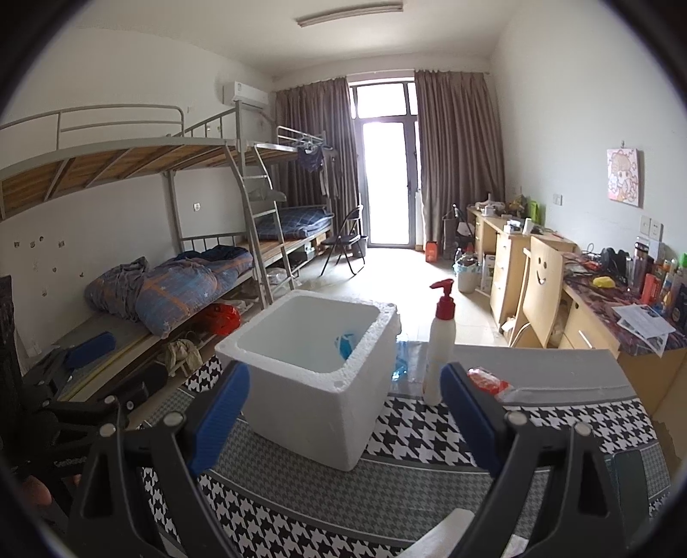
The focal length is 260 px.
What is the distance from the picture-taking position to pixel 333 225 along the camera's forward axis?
380.7 centimetres

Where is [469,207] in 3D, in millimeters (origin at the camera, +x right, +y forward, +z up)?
(1582, 2939, 1066)

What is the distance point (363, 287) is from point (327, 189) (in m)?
1.580

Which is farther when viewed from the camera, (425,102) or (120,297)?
(425,102)

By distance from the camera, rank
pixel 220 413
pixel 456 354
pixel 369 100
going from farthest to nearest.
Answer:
1. pixel 369 100
2. pixel 456 354
3. pixel 220 413

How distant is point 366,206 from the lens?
376.5 cm

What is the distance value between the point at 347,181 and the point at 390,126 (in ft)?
3.550

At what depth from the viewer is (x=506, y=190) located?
111.82 inches

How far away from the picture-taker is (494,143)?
2.729 m

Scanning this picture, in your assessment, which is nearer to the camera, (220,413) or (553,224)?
(220,413)

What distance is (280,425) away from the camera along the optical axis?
28.3 centimetres

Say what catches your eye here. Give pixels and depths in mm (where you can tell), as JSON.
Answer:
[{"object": "wooden chair", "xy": [541, 283], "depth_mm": 939}, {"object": "small red packet", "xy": [487, 381], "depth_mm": 364}, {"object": "houndstooth table cloth", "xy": [430, 429], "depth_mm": 329}, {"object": "white pump bottle", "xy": [441, 344], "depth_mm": 333}, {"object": "clear plastic bag", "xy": [404, 356]}, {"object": "white foam box", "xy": [318, 386], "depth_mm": 219}]

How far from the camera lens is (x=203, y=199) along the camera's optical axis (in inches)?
100.30

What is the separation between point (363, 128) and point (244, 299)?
294.3 centimetres

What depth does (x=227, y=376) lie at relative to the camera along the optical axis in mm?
93

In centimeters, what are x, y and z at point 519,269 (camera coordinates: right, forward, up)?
(118.9, 149.9, 15.3)

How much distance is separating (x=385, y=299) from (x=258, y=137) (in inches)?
119.26

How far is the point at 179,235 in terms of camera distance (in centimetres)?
223.9
